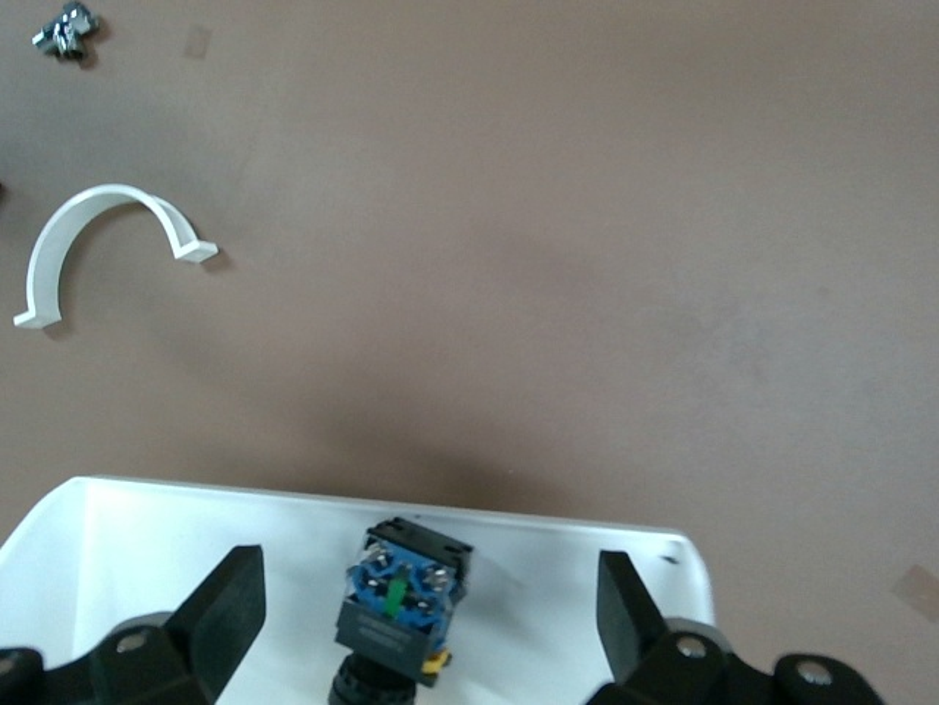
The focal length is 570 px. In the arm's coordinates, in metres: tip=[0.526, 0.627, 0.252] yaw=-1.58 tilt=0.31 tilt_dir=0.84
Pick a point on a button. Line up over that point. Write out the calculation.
Button: pixel (426, 576)
Where the gripper would land: (471, 527)
Error right in the image ≈ -0.011 m
Error up in the image ≈ -0.012 m
Image right, in the arm's axes = (cos(yaw), sin(yaw)) = (cos(-1.58), sin(-1.58)) = (-0.009, -1.000)
Image up, in the arm's axes = (-sin(yaw), cos(yaw)) = (1.000, -0.009)
Move = error right × image right + error up × image up = -0.011 × (-0.009, -1.000) + (-0.012) × (1.000, -0.009) = (-0.012, 0.011) m
Goal = tip + move = (0.526, 0.627) + (-0.012, 0.011) = (0.514, 0.638) m
Distance to move = √((-0.012)² + 0.011²) = 0.016 m
Lined up before the move (within 0.02 m)? 0.016 < 0.02, so yes
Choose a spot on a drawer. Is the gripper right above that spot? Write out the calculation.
Drawer: pixel (162, 551)
Where the gripper would land: (471, 527)
Error right in the image ≈ -0.138 m
Error up in the image ≈ -0.016 m
Image right, in the arm's axes = (cos(yaw), sin(yaw)) = (cos(-1.58), sin(-1.58)) = (-0.009, -1.000)
Image up, in the arm's axes = (-sin(yaw), cos(yaw)) = (1.000, -0.009)
Move = error right × image right + error up × image up = -0.138 × (-0.009, -1.000) + (-0.016) × (1.000, -0.009) = (-0.015, 0.138) m
Goal = tip + move = (0.526, 0.627) + (-0.015, 0.138) = (0.511, 0.765) m
Distance to move = √((-0.015)² + 0.138²) = 0.139 m
Lined up (within 0.02 m)? 0.139 ≥ 0.02, so no
